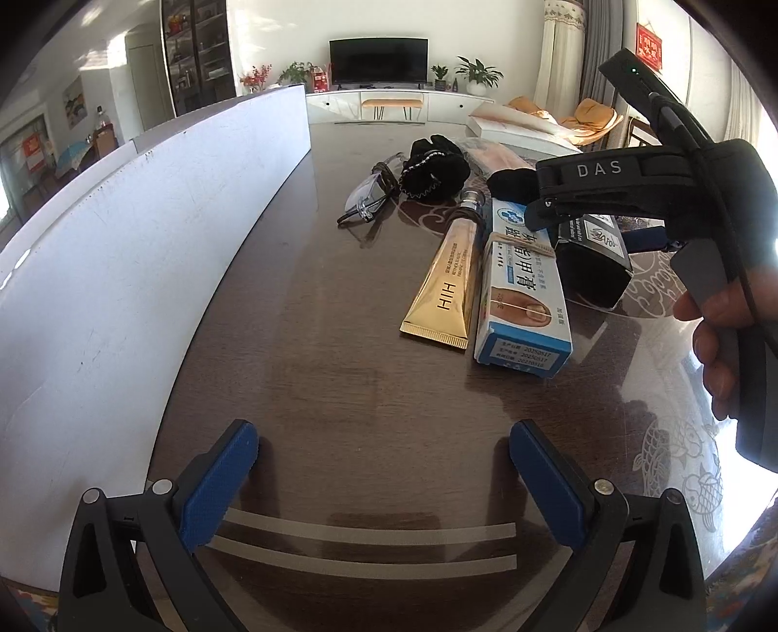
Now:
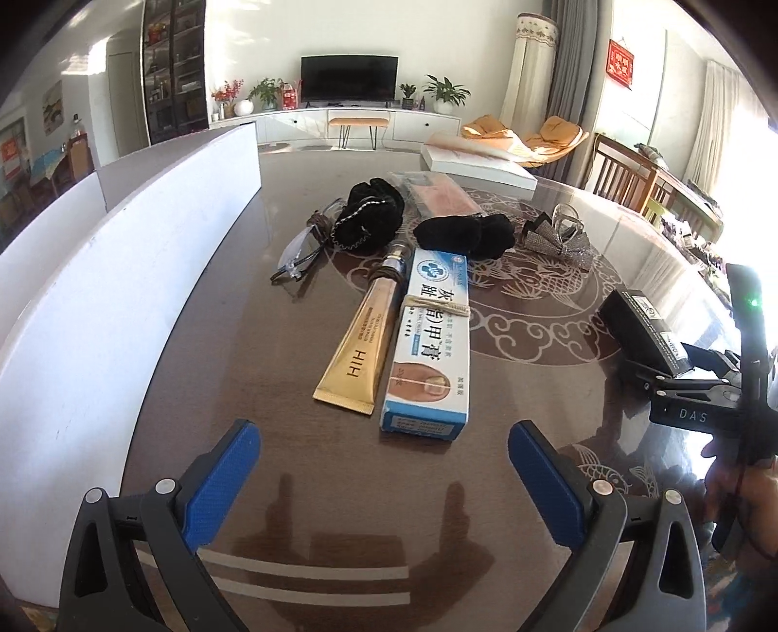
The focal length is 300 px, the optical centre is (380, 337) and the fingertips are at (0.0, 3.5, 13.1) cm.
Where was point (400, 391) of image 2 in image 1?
[503, 314]
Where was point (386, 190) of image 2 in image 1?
[448, 146]
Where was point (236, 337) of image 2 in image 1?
[303, 275]
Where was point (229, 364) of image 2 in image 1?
[298, 300]
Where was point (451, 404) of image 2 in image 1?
[555, 332]
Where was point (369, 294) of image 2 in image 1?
[452, 232]
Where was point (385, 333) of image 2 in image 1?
[471, 271]
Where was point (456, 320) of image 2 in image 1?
[543, 259]
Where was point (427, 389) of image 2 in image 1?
[529, 315]
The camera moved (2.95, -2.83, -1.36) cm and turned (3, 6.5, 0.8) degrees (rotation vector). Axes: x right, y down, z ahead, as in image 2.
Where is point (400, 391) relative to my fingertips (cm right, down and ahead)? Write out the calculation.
Match in image 1: (503, 314)
Lens distortion: too large to triangulate
Estimated depth ≈ 14.1 cm
Right of the camera = (x − centre x) × depth / focal length = (400 − 380) × 14.1 / 300 = 0.9 cm
Down from the camera = (y − centre y) × depth / focal length = (391 − 337) × 14.1 / 300 = 2.5 cm
From the fingertips = (right, down, depth) − fingertips = (0.9, 2.5, 14.1) − (0.0, 3.5, 13.1) = (0.9, -1.0, 1.0) cm
Is that point where the fingertips would close? maybe
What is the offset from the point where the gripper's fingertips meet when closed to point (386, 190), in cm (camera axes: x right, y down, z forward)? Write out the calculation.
Match in image 1: (448, 146)
Lens distortion: too large to triangulate
Estimated depth ≈ 27.8 cm
Right of the camera ≈ 0.6 cm
Down from the camera ≈ -14.9 cm
From the fingertips = (right, down, depth) − fingertips = (0.6, -14.9, 27.8) − (0.0, 3.5, 13.1) = (0.6, -18.4, 14.7) cm
Is that point where the fingertips would close? no
